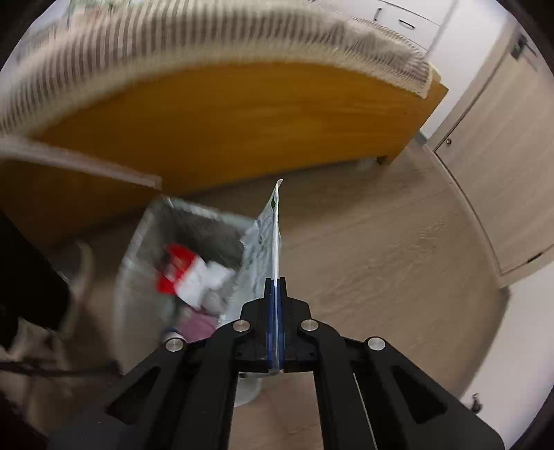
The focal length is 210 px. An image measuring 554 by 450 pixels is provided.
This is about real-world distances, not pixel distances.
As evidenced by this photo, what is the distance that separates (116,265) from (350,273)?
1.759ft

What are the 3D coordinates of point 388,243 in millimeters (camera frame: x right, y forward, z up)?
(311, 534, -39)

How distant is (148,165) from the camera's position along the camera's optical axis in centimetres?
27.7

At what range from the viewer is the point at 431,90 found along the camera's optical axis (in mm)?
337

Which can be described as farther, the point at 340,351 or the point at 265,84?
the point at 265,84

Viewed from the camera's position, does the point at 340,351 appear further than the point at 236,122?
No

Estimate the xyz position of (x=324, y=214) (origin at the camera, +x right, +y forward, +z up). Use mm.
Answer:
(124, 533, 39)

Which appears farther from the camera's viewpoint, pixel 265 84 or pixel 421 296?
pixel 421 296

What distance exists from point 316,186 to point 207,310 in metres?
0.42

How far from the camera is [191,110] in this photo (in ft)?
0.76

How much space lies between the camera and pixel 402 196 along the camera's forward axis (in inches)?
25.52

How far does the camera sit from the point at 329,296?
1.425 feet

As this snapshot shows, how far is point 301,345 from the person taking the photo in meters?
0.08

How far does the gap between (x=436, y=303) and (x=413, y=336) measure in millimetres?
147

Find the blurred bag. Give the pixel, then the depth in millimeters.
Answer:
(138, 277), 220 millimeters

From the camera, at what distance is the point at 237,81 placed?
0.22 m

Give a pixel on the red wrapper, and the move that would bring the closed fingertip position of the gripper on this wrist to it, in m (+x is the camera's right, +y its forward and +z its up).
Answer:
(172, 266), offset (-0.154, 0.157, -0.017)

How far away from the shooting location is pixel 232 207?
0.49 meters

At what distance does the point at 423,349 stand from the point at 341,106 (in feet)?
2.00
